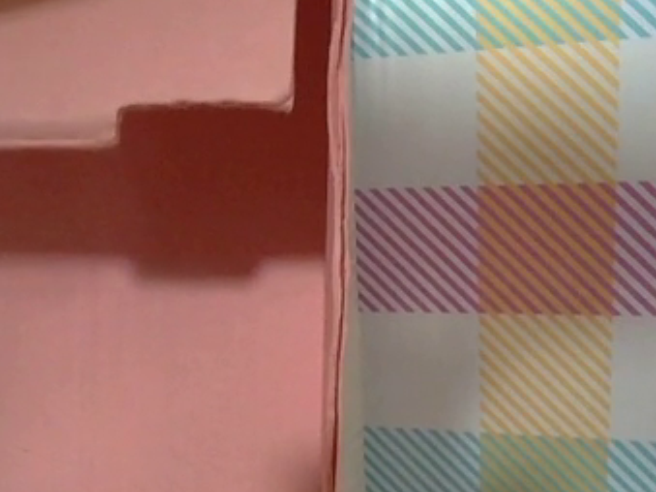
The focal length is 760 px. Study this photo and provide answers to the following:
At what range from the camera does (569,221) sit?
503mm

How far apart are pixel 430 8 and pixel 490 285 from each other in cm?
18.8

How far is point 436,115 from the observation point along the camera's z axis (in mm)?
515

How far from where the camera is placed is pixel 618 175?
0.492 meters

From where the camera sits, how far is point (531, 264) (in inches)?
20.21

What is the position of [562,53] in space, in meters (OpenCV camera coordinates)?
(0.148, -0.121, 0.489)

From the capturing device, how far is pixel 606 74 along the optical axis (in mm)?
485

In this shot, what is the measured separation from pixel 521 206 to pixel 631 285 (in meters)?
0.088

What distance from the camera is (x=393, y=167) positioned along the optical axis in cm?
52.7

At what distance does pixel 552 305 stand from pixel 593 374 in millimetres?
55

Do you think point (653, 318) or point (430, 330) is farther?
point (430, 330)

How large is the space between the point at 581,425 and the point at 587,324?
0.072 m

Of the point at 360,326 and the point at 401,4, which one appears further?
the point at 360,326

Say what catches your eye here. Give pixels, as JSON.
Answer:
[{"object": "upright pink panel", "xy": [16, 407]}]

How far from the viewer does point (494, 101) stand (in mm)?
504

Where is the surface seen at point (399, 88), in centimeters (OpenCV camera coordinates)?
(4.8, -10.5, 51.8)

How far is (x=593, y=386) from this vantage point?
0.515m

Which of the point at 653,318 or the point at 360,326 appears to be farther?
the point at 360,326
